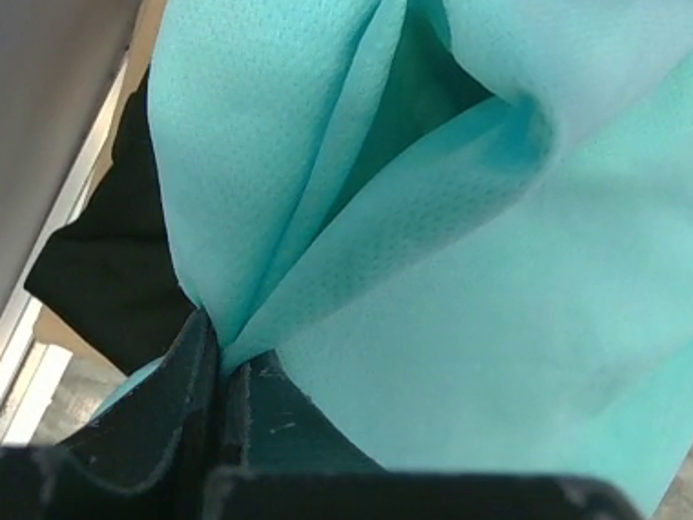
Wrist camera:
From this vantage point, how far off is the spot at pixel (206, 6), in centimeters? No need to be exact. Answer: about 12cm
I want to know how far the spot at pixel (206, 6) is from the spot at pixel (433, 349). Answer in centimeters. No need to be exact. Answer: about 9cm
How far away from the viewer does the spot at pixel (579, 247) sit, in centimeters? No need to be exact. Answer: about 18cm
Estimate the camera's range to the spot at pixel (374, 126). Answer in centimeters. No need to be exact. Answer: about 13cm
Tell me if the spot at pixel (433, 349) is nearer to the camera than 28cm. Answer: yep
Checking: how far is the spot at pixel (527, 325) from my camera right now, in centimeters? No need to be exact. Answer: about 18cm
